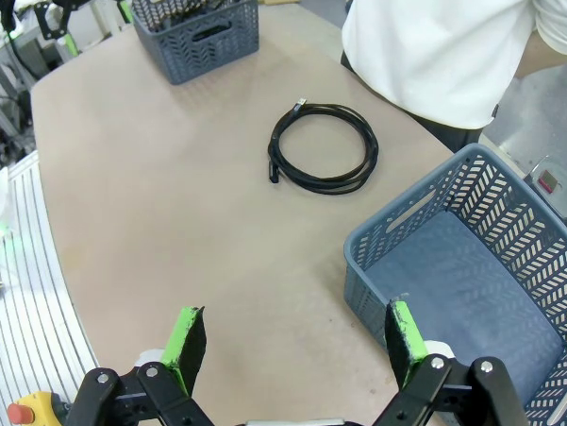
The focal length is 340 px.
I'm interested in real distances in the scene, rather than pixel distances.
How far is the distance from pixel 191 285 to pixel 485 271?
1.252 feet

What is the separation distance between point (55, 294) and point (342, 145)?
60.6 centimetres

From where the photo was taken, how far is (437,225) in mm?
431

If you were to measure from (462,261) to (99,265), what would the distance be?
495 mm

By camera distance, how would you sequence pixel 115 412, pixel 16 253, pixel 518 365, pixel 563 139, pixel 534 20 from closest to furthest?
pixel 115 412 → pixel 518 365 → pixel 534 20 → pixel 16 253 → pixel 563 139

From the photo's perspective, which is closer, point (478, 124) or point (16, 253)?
point (478, 124)

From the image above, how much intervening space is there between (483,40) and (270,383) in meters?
0.54

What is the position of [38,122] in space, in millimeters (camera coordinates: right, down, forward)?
(-551, -203, 608)

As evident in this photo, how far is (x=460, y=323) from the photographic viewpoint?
36.3 cm

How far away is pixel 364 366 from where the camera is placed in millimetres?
352

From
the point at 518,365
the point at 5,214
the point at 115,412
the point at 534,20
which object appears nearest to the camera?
the point at 115,412

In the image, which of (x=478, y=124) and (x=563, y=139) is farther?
(x=563, y=139)

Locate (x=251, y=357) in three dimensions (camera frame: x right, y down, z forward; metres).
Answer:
(-0.037, 0.164, 0.365)

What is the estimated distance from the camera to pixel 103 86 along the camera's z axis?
64.1cm

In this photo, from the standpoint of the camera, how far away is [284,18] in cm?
253.7

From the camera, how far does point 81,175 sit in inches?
20.36

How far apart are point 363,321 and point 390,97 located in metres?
0.38

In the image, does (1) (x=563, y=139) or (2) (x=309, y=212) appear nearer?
(2) (x=309, y=212)

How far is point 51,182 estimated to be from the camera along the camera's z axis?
0.52 m

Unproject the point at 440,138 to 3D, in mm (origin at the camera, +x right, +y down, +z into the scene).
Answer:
(281, -134, 560)

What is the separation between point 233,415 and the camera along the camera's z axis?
1.088 ft

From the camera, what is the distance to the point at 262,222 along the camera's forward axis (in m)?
0.45

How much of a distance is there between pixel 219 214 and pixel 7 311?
557 mm
